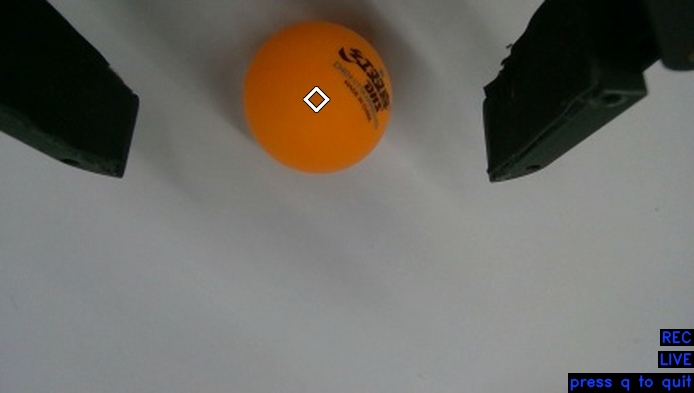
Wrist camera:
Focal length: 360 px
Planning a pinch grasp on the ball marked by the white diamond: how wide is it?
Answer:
Around 0.037 m.
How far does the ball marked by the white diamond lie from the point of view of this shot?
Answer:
Around 0.082 m.
